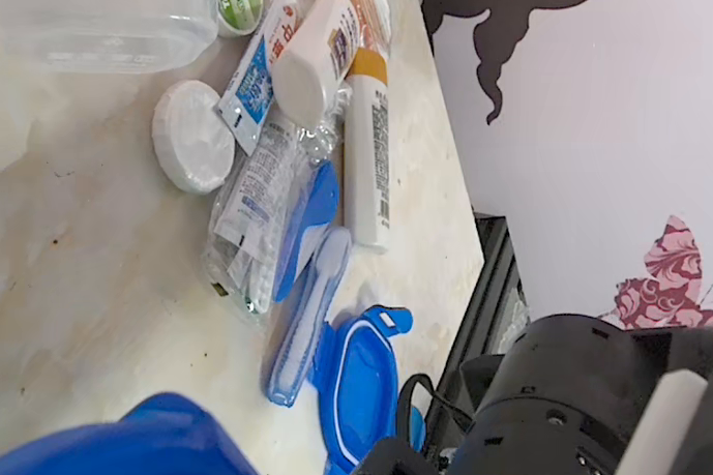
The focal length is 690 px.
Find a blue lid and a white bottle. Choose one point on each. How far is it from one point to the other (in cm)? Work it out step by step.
Blue lid: pixel (356, 375), depth: about 41.8 cm
White bottle: pixel (363, 177), depth: about 42.6 cm
Difference in the image plane: about 11.2 cm
Depth difference = 42.6 - 41.8 = 0.8 cm
Distance = sqrt(difference in the image plane^2 + depth difference^2) = sqrt(11.2^2 + 0.8^2) = 11.2 cm
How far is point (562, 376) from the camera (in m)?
0.232
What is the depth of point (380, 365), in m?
0.444
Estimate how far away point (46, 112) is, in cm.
24.5
